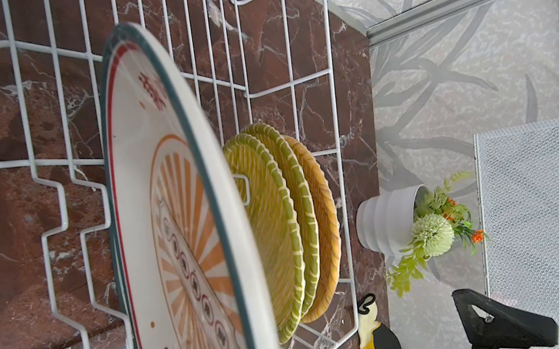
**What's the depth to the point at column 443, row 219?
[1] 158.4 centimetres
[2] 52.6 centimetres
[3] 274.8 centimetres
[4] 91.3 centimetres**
2

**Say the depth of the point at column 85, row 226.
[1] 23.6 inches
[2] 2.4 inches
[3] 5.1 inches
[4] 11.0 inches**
4

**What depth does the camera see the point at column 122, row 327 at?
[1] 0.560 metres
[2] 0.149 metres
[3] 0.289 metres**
3

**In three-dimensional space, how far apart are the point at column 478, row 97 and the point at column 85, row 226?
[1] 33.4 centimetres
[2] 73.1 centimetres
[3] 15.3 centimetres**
2

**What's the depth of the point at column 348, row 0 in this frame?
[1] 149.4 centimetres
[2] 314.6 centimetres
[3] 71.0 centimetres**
3

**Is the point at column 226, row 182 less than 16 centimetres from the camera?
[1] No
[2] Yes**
2

